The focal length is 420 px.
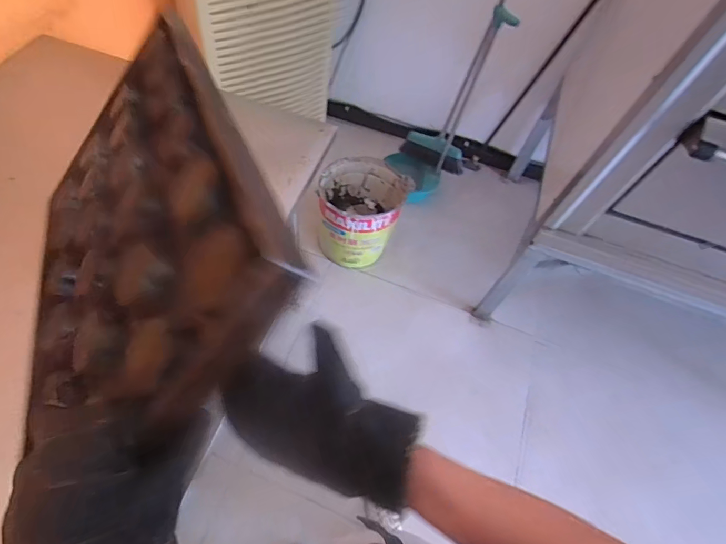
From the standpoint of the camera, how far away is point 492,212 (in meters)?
1.561

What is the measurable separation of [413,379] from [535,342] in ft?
1.505

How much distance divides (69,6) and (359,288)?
44.98 inches

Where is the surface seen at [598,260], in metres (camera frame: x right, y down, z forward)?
(0.525, -0.026, 1.029)

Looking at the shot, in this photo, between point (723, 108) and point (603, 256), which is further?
point (603, 256)

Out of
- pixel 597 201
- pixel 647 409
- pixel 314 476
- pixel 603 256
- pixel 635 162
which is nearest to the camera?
pixel 314 476

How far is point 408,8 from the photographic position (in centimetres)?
130.8

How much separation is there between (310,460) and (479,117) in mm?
1295

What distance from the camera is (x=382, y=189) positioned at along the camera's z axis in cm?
140.9

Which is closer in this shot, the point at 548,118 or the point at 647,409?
the point at 647,409

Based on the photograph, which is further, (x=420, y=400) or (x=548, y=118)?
(x=420, y=400)

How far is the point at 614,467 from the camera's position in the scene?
1.249m

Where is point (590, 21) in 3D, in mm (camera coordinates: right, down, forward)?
(529, -592, 1066)

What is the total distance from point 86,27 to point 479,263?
1386 mm

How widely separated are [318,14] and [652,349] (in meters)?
1.240

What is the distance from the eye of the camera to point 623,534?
49.67 inches

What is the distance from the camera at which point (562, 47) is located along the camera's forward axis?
1.182 meters

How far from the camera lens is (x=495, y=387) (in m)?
1.424

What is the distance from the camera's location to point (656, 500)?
1.200m

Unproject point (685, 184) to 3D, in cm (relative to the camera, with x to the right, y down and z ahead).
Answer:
(52.8, -14.5, 77.4)

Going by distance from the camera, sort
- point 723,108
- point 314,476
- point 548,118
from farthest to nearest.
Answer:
point 548,118
point 723,108
point 314,476

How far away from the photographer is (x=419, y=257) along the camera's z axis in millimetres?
1574

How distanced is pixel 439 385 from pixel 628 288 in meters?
0.687
